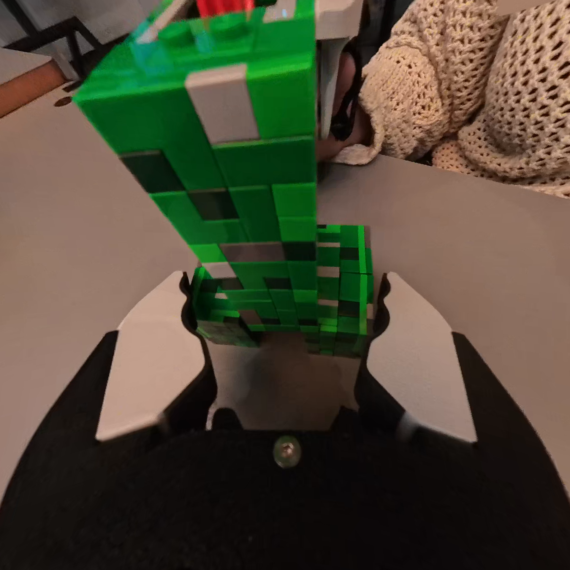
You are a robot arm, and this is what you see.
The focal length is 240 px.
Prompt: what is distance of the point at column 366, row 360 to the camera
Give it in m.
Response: approximately 0.074 m

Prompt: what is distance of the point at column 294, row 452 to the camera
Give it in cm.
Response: approximately 5.1 cm

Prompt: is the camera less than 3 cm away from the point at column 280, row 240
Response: no

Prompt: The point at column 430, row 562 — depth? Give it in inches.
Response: approximately 1.5 in

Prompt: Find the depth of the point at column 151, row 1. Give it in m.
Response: approximately 3.034 m

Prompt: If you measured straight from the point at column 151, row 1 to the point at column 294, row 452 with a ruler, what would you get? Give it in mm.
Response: approximately 5000 mm

